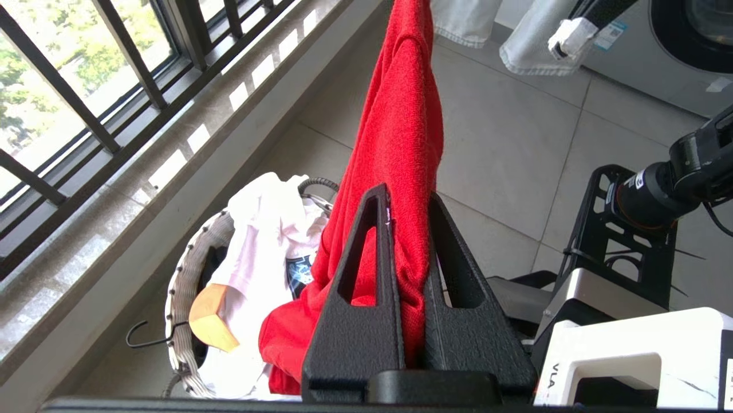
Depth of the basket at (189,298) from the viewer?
From the viewpoint of this photo, the basket at (189,298) is 64.6 cm away.
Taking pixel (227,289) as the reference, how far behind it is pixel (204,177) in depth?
Seen from the camera, pixel (204,177) lies further off than pixel (227,289) by about 23.1 cm.
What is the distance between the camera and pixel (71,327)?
The distance between the camera and pixel (71,327) comes out to 69.0 cm.
